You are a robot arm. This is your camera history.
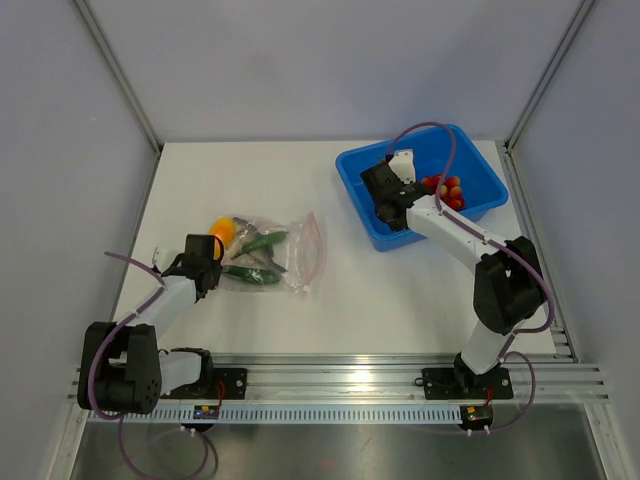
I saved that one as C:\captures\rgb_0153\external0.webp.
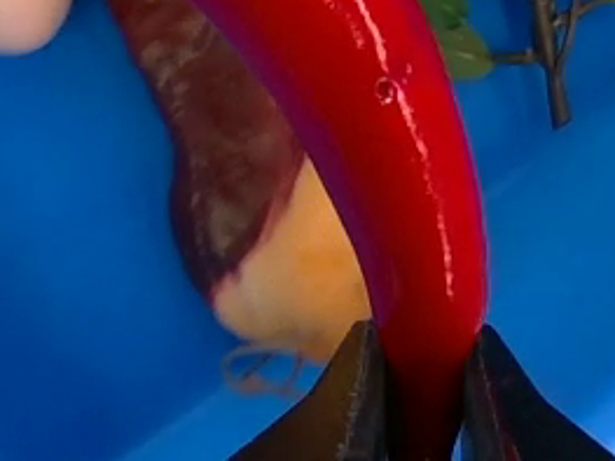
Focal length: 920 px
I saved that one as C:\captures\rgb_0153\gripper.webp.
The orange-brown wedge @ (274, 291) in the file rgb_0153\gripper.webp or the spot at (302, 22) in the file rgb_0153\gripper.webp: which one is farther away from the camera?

orange-brown wedge @ (274, 291) in the file rgb_0153\gripper.webp

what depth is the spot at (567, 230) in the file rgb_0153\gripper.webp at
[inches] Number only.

9.6

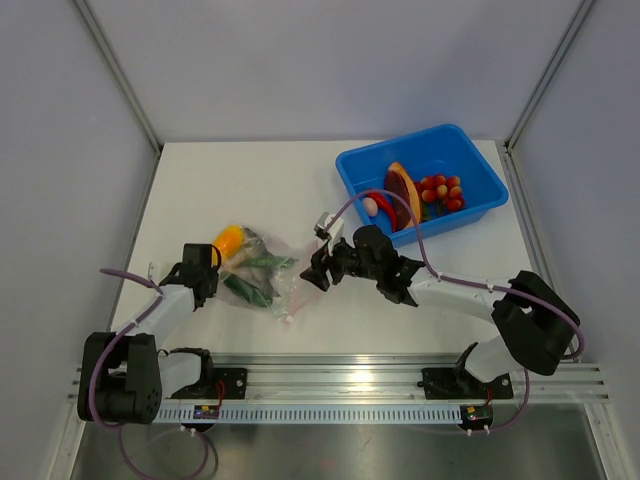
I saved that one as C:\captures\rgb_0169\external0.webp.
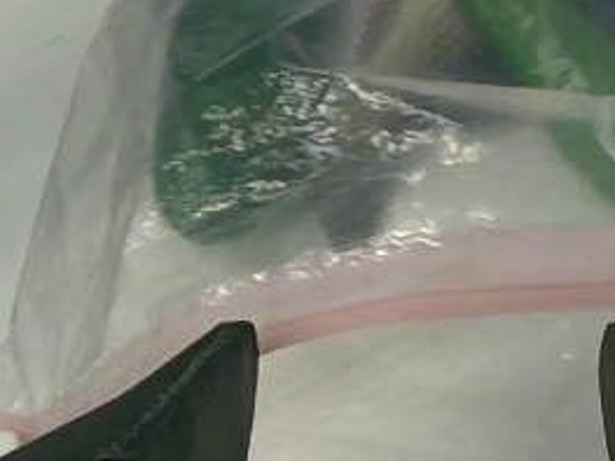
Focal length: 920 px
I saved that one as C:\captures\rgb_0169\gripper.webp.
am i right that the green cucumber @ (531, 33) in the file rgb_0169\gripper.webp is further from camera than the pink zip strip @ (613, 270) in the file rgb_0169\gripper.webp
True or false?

True

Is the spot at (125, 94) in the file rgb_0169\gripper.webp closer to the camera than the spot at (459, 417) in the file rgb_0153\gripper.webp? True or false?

False

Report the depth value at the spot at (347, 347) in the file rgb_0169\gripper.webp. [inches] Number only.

11.5

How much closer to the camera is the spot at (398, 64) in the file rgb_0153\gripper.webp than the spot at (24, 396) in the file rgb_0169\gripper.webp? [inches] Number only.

8.5

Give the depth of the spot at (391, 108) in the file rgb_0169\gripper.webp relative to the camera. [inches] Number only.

10.9

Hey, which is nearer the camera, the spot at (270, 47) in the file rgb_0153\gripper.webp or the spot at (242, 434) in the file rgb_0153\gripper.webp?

spot at (270, 47) in the file rgb_0153\gripper.webp

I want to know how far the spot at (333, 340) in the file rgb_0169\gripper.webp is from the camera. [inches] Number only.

11.6

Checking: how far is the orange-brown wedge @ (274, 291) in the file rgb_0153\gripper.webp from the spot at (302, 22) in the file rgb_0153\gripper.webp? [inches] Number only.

6.4

